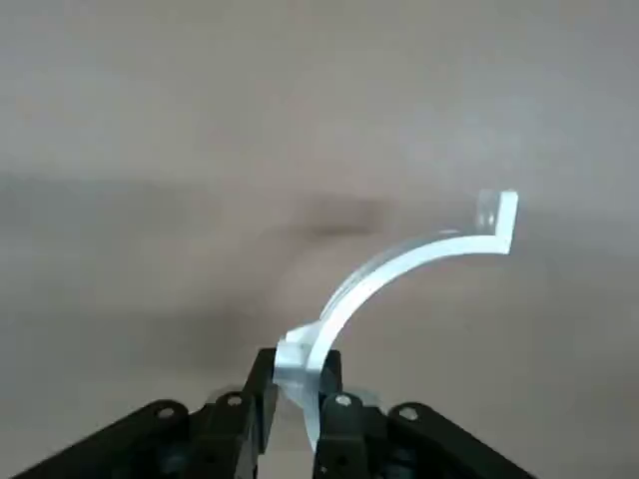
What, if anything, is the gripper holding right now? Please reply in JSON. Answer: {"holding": true, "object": "curved white or translucent piece with a bent tip"}
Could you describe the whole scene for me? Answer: Two black gripper fingers reach up from the bottom of the view and pinch a pale, curved piece that arcs to the right and ends in a short upturned tip. The background is a blurry, plain greyish-beige surface with a few soft darker patches.
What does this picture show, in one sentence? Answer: A black robotic gripper holds a curved, whitish piece in front of a blurred greyish-beige background.
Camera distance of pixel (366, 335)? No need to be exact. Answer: 9 inches.
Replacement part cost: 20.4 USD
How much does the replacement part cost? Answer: 20.4 USD
